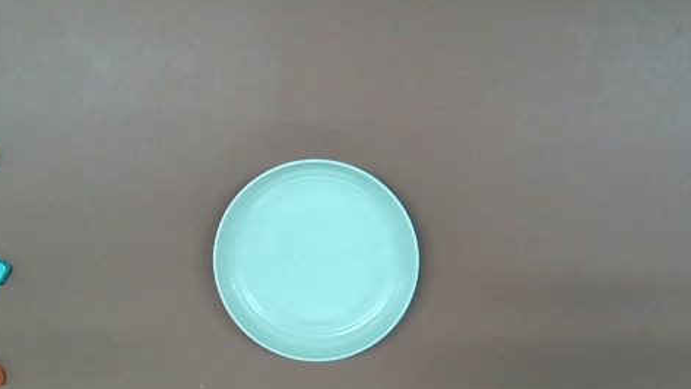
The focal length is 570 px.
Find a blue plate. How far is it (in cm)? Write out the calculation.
Position in the image: (316, 244)
Edge pixels: (214, 260), (418, 260)
Span in the image = 418 - 214 = 204 px
Real span: about 19.9 cm
Depth = focal length * real span / span in the image = 570 * 19.9 / 204 = 55.6 cm
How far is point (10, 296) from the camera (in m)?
0.59
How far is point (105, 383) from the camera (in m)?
0.60
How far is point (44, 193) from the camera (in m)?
0.57
